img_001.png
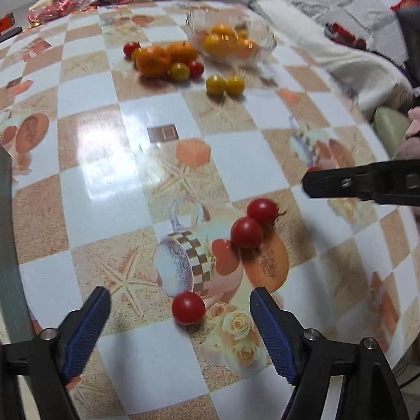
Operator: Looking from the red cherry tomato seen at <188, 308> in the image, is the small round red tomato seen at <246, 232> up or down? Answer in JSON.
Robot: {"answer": "up"}
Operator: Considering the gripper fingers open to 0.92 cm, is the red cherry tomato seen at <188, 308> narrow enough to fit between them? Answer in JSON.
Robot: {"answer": false}
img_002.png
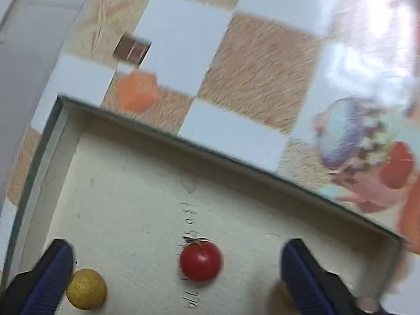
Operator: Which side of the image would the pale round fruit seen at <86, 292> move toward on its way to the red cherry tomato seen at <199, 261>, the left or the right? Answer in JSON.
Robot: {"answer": "right"}
